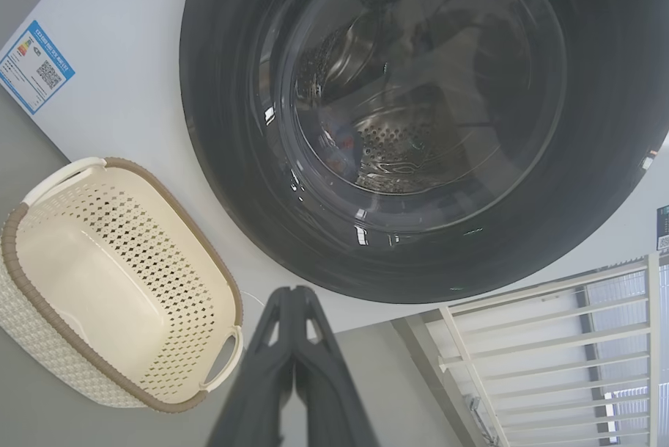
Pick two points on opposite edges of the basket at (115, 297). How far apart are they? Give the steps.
Physical size ~ 23.8 cm
Edges: (46, 367), (192, 220)
Size in pixels = sqrt((192 - 46)**2 + (367 - 220)**2) = 207 px
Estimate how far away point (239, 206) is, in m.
0.445
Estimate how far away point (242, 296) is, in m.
0.592
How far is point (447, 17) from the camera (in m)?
0.361
